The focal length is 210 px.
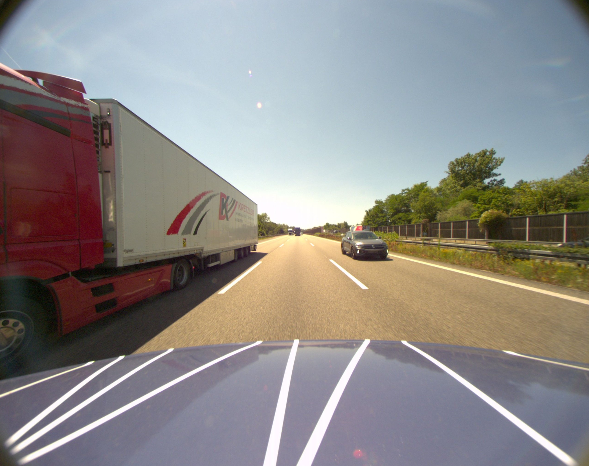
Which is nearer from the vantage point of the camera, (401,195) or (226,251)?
(226,251)

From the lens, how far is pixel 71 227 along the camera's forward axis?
123 inches

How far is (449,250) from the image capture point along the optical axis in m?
11.0

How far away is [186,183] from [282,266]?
5816 mm

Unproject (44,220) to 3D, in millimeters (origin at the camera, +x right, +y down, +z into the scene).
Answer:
(-3285, -158, 2798)

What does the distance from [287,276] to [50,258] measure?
20.1 feet

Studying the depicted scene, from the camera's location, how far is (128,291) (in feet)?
13.4

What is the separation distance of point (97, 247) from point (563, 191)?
51522 millimetres

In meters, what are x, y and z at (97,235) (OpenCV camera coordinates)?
(-3.25, 0.04, 3.50)

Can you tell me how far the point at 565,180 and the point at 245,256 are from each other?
45.4 meters

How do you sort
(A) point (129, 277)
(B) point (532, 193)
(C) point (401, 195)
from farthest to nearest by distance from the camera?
1. (C) point (401, 195)
2. (B) point (532, 193)
3. (A) point (129, 277)

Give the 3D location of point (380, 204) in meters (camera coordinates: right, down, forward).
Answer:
(30.81, -9.95, 74.47)

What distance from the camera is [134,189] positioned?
4248 mm

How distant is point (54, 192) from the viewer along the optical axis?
115 inches

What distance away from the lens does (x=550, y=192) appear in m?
32.6

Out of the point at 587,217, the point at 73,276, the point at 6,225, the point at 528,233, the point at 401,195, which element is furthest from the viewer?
the point at 401,195

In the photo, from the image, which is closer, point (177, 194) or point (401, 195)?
point (177, 194)

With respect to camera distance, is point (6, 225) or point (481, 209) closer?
point (6, 225)

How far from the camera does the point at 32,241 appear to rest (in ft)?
8.74

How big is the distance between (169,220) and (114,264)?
5.54ft

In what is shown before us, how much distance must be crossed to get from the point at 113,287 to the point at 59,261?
1.01 metres

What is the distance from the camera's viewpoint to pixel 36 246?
8.86 ft

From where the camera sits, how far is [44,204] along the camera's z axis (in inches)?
110
